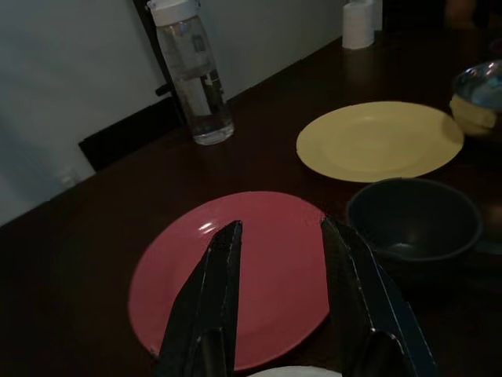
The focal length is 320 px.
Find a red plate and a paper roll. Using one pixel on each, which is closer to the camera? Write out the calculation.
Red plate: at (283, 294), depth ≈ 26.9 cm
Paper roll: at (358, 12), depth ≈ 72.8 cm
Compare the depths: 26.9 < 72.8
Answer: red plate
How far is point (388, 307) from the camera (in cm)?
6.9
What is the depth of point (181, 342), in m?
0.064
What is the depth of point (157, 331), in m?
0.252
